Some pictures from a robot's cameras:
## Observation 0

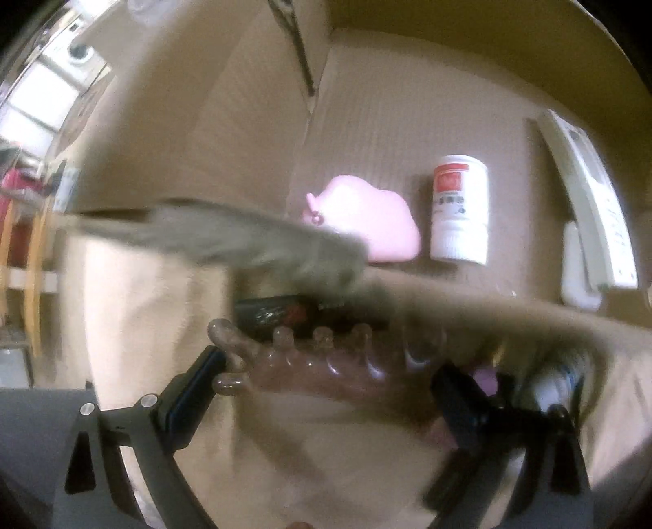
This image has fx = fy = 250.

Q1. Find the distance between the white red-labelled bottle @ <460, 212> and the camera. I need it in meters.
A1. 0.086 m.

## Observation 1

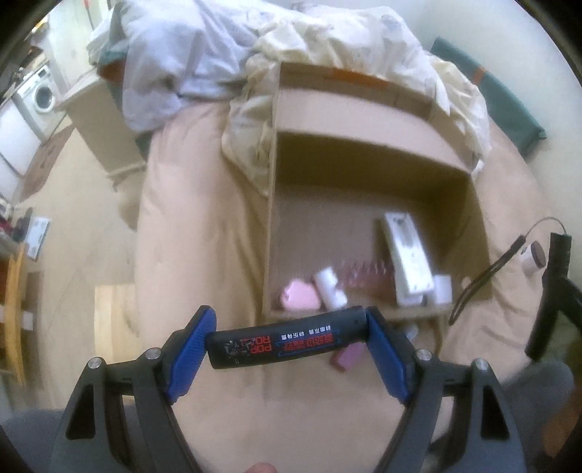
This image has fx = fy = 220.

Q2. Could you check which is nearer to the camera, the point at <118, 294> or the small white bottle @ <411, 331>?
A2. The small white bottle @ <411, 331>.

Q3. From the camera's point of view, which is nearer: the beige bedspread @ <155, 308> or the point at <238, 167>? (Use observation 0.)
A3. The point at <238, 167>.

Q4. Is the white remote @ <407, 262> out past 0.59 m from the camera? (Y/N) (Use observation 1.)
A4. N.

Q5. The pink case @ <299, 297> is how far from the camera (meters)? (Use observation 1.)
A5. 0.245 m.

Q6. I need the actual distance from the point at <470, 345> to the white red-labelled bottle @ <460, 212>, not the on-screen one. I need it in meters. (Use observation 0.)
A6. 0.057 m.

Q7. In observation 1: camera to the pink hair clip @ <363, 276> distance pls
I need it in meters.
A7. 0.276 m.

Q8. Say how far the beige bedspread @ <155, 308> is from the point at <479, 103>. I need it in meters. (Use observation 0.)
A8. 0.224 m.

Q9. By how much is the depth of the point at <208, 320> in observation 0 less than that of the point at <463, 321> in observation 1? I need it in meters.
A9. 0.154 m.

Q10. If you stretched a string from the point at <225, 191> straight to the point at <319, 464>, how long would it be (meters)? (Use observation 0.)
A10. 0.125 m.

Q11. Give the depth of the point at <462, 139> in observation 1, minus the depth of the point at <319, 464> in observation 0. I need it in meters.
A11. 0.144 m.

